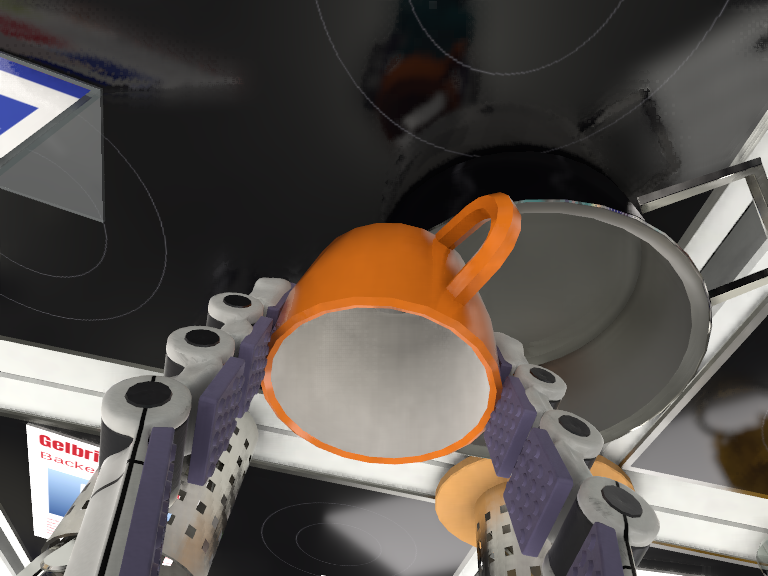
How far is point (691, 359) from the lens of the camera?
0.236 m

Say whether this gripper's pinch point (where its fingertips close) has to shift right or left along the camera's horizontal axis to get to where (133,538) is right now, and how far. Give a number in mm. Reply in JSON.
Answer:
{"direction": "left", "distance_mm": 33}

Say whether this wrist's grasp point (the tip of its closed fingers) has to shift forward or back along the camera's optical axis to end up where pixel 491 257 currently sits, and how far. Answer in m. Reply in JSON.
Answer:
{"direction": "back", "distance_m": 0.028}

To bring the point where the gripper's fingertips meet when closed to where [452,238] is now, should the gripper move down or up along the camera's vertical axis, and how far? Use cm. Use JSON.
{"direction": "up", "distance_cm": 3.9}

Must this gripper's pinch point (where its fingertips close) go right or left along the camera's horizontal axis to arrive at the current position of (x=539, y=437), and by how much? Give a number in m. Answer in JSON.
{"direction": "right", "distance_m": 0.036}

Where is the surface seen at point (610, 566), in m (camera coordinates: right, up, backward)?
(0.038, -0.046, -0.077)

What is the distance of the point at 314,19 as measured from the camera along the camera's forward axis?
0.233m

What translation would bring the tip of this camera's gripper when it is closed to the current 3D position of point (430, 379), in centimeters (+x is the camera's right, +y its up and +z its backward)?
(1.8, -1.2, -2.8)

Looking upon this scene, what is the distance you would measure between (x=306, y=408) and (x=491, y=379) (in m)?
0.065

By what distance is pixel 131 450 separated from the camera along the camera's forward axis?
74 millimetres

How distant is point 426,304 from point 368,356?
7.7 cm

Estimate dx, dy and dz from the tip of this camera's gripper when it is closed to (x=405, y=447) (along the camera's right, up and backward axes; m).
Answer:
(0.007, -0.032, -0.011)

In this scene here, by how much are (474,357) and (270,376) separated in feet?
0.224

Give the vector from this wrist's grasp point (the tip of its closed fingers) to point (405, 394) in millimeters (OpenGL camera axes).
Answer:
(8, -18, -29)

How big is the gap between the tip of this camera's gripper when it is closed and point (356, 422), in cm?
3.4

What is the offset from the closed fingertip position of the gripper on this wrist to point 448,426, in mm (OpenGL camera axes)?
(22, -24, -8)

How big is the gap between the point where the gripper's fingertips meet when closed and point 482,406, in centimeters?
3.4

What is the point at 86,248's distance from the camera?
0.330 meters

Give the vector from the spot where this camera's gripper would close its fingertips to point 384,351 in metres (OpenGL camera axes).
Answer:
(0.000, -0.004, -0.044)

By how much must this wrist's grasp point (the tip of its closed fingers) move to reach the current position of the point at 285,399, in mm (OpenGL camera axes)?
(-32, -14, -1)
